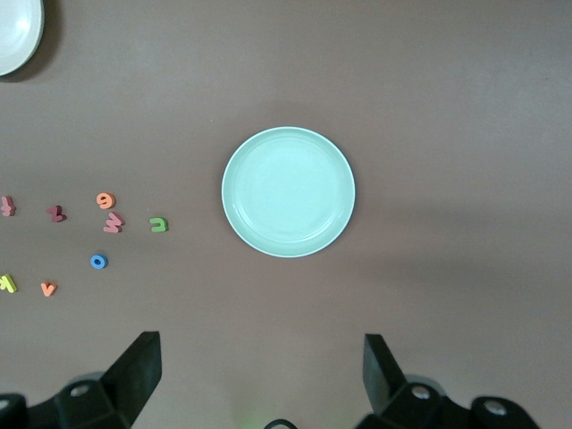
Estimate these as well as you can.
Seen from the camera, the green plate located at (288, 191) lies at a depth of 53.5 centimeters.
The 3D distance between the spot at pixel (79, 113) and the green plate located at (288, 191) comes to 34.4 centimeters.
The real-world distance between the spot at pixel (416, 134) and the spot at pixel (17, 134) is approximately 61.9 centimeters.
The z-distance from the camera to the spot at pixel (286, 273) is 57.5 centimeters.
